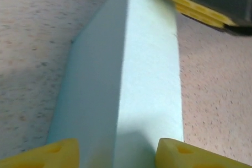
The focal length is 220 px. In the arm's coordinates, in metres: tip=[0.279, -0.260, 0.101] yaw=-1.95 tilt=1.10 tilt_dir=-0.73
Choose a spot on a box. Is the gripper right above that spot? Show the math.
Box: at (126, 77)
Going straight down, the gripper lands at: (118, 150)
Gap right in the image ≈ 0.000 m
Gap up in the image ≈ 0.032 m
Image right, in the arm's axes = (cos(yaw), sin(yaw)) = (cos(-1.95), sin(-1.95)) = (-0.370, -0.929)
Image up, in the arm's axes = (-sin(yaw), cos(yaw)) = (0.929, -0.370)
Move = gap right × image right + gap up × image up = 0.000 × (-0.370, -0.929) + 0.032 × (0.929, -0.370) = (0.030, -0.012) m
Goal = tip + move = (0.279, -0.260) + (0.030, -0.012) = (0.309, -0.272) m
Length of the move = √(0.030² + (-0.012)²) = 0.032 m
Lined up (within 0.02 m)? 0.032 ≥ 0.02, so no
